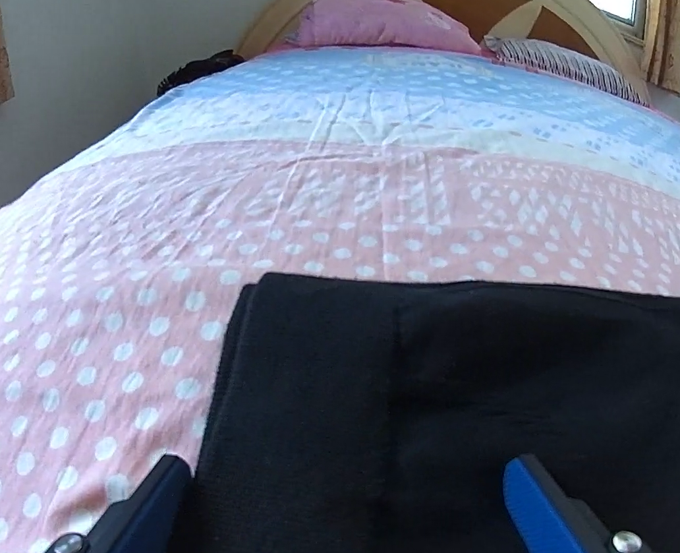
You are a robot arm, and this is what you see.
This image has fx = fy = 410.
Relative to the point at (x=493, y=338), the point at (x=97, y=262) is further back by 0.076 meters.
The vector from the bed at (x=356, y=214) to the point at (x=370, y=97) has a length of 0.348 meters.
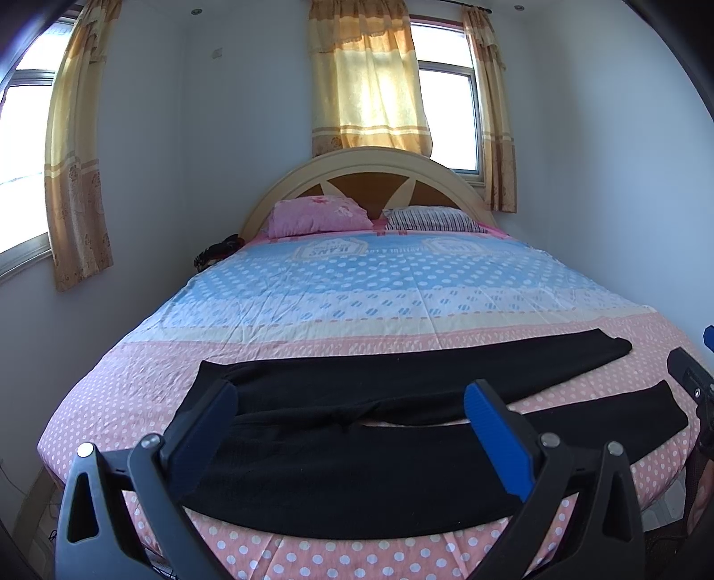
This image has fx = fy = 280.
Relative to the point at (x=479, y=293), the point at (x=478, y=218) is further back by 1.124 meters.
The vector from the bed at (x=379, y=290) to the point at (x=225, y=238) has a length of 1.727 meters.
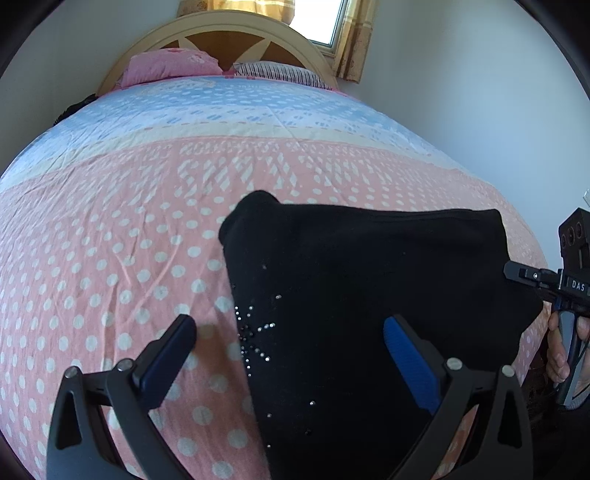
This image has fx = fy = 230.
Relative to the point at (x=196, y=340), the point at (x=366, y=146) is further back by 0.277 meters.
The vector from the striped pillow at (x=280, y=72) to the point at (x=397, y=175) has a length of 1.321 meters.
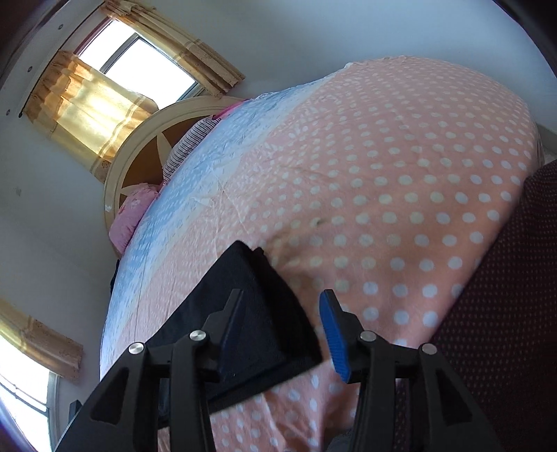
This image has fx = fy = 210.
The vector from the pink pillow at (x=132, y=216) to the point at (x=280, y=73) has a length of 1.759 meters.
